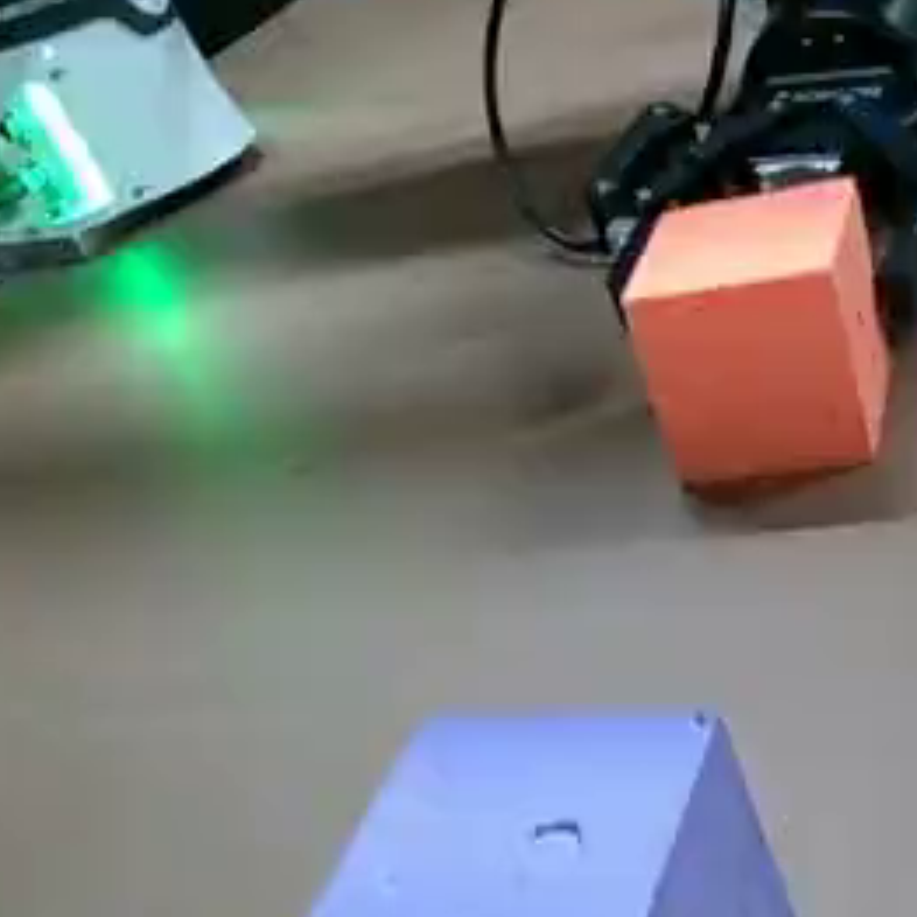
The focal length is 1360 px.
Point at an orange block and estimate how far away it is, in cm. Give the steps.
Location: (754, 316)
Opposite edges: (733, 201), (783, 473)
Span in the image = sqrt((783 - 733)^2 + (473 - 201)^2) = 277 px
Actual span ≈ 8.0 cm
Depth = focal length * actual span / span in the image = 1360 * 8.0 / 277 = 39.3 cm
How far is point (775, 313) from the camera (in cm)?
36.3
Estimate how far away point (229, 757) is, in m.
0.363
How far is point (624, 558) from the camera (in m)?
0.384
